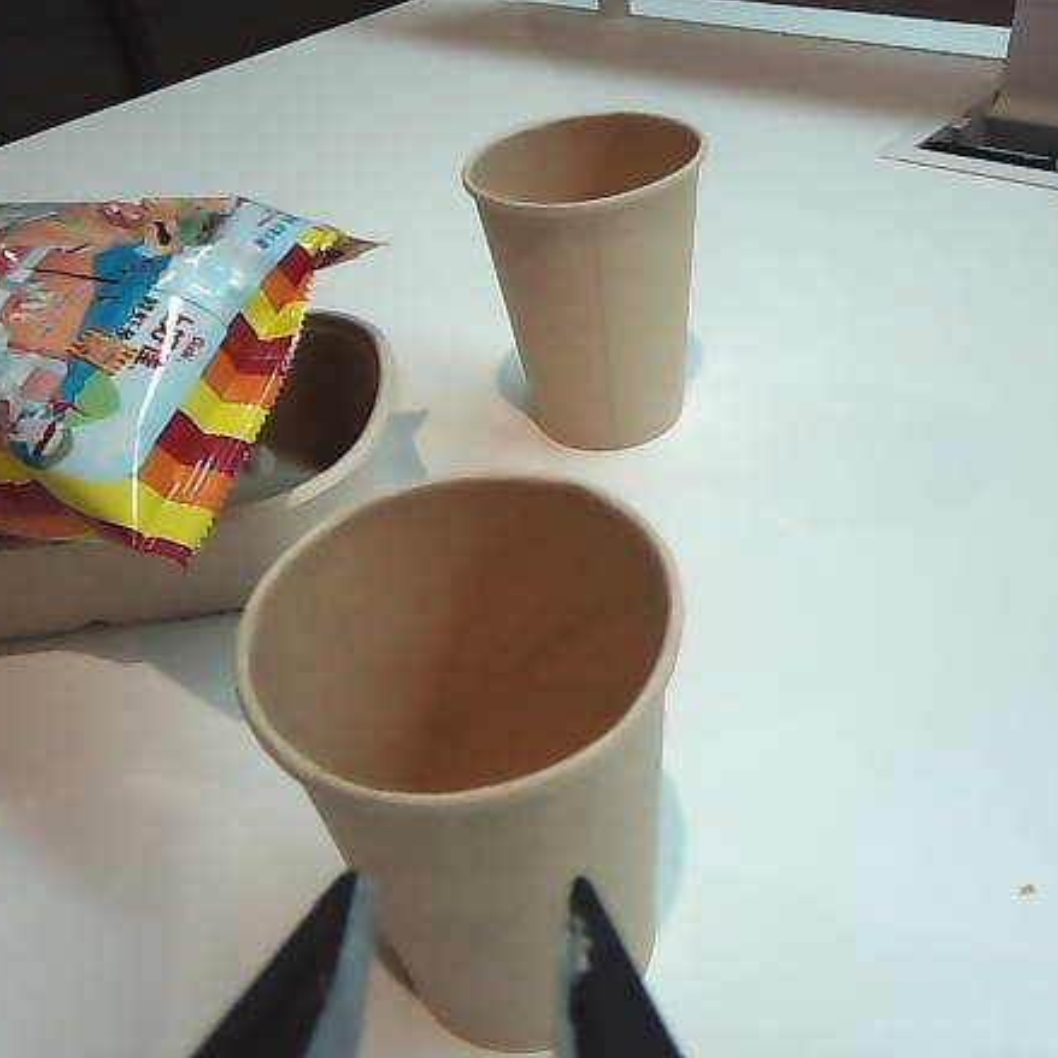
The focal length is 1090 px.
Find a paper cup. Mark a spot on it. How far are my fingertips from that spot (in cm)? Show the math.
Where the fingertips would meet: at (458, 902), depth ~ 9.6 cm
Paper cup: at (459, 649), depth ~ 22.7 cm
Ahead = object depth - fingertip depth = 22.7 - 9.6 = 13.1 cm
Right of the fingertips ~ -1.2 cm
Down from the fingertips ~ -0.1 cm
Distance = sqrt(ahead**2 + right**2 + down**2) = sqrt(13.1**2 + (-1.2)**2 + (-0.1)**2) = 13.2 cm
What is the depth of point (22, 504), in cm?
25.8
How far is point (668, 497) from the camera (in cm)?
34.8
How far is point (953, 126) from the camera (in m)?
0.565
